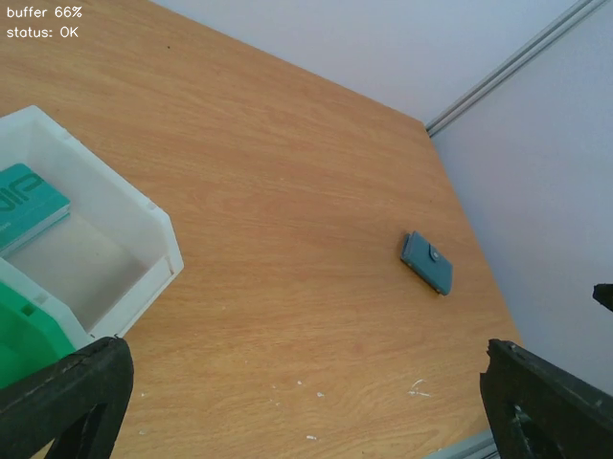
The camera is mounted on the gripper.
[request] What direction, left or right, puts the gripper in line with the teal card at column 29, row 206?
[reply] Left
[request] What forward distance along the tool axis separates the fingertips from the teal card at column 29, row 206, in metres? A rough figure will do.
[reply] 0.22 meters
